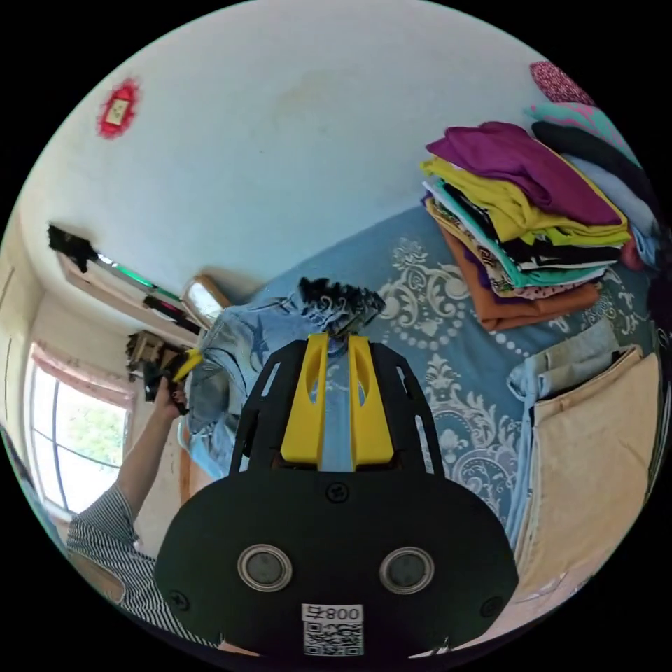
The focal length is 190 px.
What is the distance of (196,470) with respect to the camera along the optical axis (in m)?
2.17

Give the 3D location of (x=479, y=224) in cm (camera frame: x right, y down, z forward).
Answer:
(25.2, -21.0, 26.0)

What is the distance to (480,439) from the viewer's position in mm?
274

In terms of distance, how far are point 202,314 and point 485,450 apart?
155.9cm

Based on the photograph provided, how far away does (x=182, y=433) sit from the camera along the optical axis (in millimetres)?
1002

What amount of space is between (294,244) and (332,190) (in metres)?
0.30

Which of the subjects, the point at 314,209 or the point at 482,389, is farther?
the point at 314,209

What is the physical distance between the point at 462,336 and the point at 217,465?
1090mm

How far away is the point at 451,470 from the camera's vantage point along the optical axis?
28.3 centimetres

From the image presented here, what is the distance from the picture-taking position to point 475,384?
1.036 ft

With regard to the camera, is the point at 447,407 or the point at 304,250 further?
the point at 304,250

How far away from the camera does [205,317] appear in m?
1.18

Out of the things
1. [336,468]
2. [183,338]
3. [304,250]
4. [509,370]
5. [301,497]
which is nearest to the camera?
[301,497]

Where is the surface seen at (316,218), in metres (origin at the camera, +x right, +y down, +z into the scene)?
(-0.088, -0.456, 0.646)

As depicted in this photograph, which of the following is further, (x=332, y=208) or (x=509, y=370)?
(x=332, y=208)

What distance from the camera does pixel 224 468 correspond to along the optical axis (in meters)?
0.68

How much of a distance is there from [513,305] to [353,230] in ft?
2.01

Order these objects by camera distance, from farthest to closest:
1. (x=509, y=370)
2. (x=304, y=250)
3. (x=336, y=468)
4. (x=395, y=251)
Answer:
1. (x=304, y=250)
2. (x=395, y=251)
3. (x=336, y=468)
4. (x=509, y=370)

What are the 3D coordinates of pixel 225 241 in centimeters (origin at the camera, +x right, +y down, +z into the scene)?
(-51.6, -45.1, 73.6)

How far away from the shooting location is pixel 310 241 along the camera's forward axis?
2.452ft

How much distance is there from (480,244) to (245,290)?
3.794ft

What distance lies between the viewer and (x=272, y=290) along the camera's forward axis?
923mm

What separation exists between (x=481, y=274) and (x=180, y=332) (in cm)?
277.5
